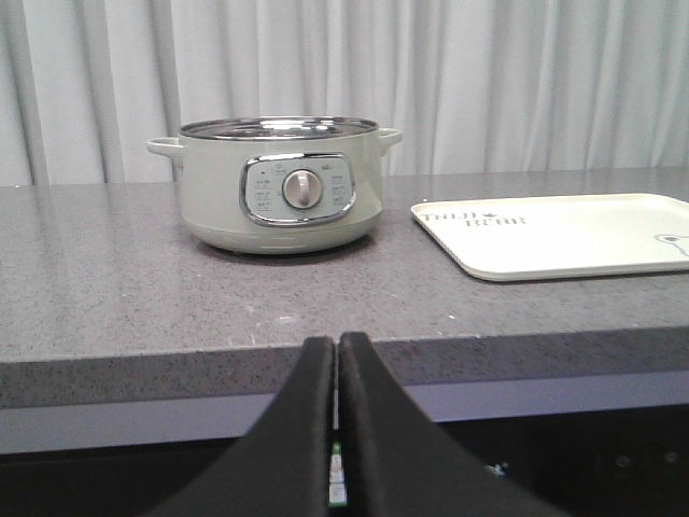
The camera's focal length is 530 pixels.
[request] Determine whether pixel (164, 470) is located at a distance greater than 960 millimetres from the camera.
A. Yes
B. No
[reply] B
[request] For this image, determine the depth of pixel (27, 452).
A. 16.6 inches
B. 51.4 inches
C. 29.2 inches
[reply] A
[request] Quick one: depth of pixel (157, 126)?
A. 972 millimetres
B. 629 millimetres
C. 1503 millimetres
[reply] A
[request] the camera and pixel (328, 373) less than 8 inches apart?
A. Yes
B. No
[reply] A
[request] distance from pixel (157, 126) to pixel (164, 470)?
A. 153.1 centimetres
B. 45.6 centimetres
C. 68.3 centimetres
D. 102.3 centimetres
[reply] C
